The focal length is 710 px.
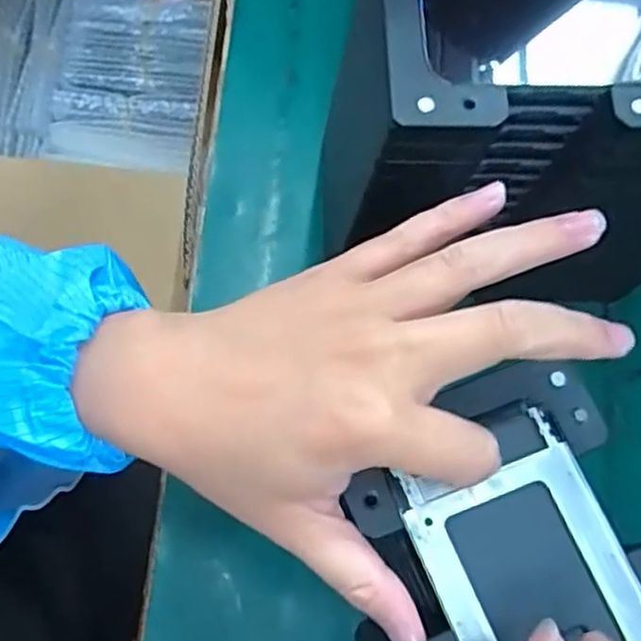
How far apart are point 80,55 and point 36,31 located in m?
0.052

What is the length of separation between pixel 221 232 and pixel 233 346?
0.212 meters

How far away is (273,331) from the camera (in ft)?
0.823

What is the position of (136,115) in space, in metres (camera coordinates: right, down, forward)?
(-0.183, -0.201, 0.701)

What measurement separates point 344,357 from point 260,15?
355 millimetres

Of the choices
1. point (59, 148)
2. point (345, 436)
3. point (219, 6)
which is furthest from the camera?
point (59, 148)

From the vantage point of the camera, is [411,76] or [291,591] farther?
[291,591]

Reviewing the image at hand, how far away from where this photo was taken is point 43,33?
28.23 inches

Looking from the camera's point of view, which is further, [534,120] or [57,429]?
[534,120]

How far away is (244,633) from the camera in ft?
1.228

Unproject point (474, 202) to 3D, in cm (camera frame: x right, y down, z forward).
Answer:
(5.5, -4.2, 27.6)

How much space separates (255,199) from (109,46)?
37.6cm

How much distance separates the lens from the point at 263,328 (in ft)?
0.829

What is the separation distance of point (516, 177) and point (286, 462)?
0.190 m

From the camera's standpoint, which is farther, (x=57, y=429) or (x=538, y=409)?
(x=538, y=409)

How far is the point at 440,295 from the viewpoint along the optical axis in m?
0.251

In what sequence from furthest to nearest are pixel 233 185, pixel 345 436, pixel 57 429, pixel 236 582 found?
pixel 233 185 > pixel 236 582 > pixel 57 429 > pixel 345 436

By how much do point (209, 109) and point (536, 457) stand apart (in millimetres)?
315

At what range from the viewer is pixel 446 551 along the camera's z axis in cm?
27.9

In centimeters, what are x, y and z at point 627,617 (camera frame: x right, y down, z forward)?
(11.7, 11.5, 28.1)

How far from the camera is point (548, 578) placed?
0.928ft

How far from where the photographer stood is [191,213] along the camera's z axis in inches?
17.72

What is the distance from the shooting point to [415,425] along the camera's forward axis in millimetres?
239
